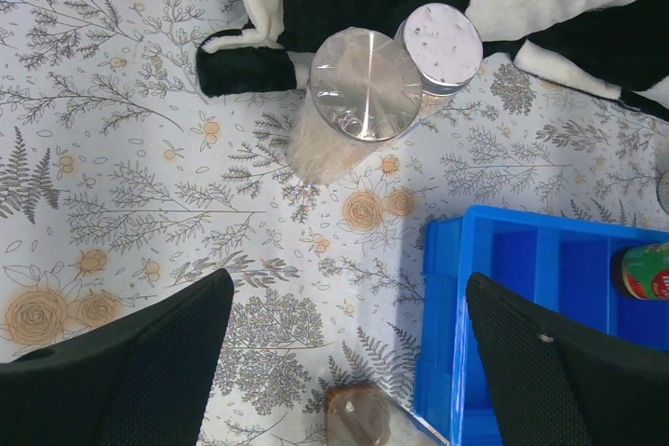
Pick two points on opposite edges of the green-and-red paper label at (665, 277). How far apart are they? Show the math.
Actual span ≈ 4.8 cm
Edges: (662, 244), (668, 299)
Apparent span = √((668 - 662)² + (299 - 244)²) = 55 px
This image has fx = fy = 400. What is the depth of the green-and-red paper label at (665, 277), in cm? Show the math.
Distance from the camera = focal length · actual span / apparent span = 400 · 4.8 / 55 = 34.9 cm
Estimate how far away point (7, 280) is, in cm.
30.3
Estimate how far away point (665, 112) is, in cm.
48.4
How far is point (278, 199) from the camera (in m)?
0.36
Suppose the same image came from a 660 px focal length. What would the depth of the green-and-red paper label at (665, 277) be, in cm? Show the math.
Distance from the camera = focal length · actual span / apparent span = 660 · 4.8 / 55 = 57.6 cm
